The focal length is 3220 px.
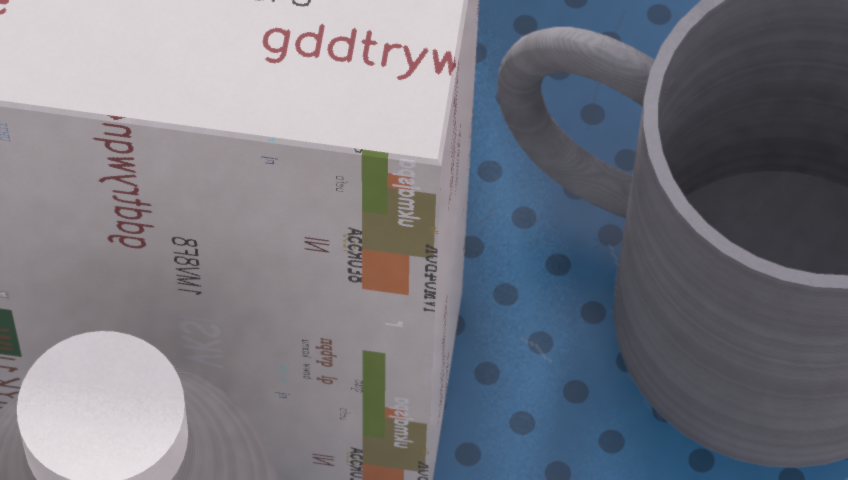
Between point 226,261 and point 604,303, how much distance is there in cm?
15.2

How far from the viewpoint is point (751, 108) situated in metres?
0.74

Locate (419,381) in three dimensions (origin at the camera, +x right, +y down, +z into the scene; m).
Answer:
(-0.001, 0.029, 0.661)

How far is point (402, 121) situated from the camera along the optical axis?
0.58m

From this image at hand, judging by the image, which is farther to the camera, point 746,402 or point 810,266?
point 810,266

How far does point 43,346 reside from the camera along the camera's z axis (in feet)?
2.21

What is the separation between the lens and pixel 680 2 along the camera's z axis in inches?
31.17

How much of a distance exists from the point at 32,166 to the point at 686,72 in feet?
0.54

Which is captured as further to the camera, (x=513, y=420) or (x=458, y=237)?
(x=513, y=420)

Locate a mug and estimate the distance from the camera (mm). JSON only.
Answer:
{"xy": [750, 179], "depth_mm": 764}

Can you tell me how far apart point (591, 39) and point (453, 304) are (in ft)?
0.22

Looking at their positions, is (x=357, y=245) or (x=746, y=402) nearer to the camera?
(x=357, y=245)

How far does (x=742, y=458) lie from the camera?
0.73 m

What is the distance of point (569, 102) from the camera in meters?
0.78

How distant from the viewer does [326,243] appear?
0.61 m

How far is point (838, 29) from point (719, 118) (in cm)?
4.1

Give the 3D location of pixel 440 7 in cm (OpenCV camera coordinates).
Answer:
(0.3, -4.3, 59.3)

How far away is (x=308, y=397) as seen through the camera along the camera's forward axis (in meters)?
0.68
